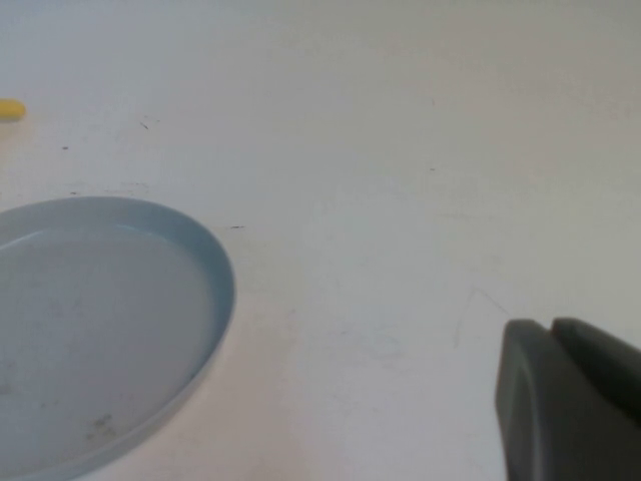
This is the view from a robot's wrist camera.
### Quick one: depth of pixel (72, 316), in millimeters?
Around 287 mm.

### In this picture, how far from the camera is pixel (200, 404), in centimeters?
About 25.4 cm.

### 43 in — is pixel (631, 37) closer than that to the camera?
Yes.

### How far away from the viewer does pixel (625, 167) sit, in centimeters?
40.1 cm.

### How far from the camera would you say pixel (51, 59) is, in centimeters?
Pixel (51, 59) sits about 50.7 cm away.

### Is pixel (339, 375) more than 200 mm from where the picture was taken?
Yes.

